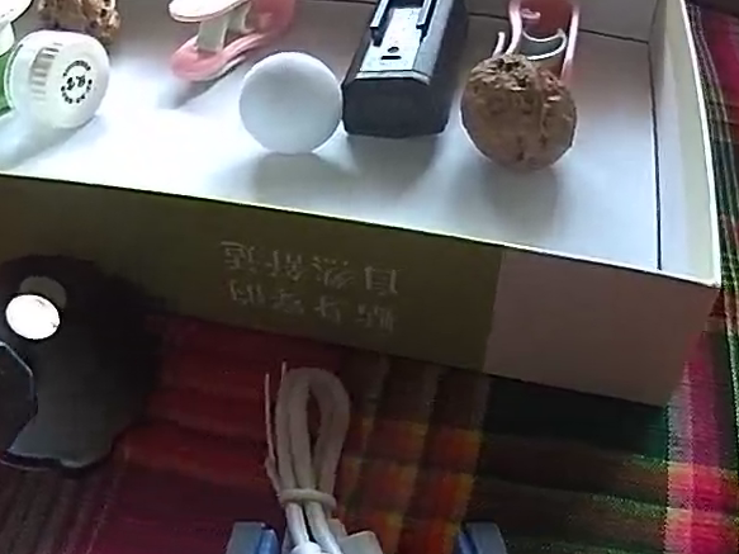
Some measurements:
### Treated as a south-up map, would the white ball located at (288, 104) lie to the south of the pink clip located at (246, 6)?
no

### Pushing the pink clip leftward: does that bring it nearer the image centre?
no

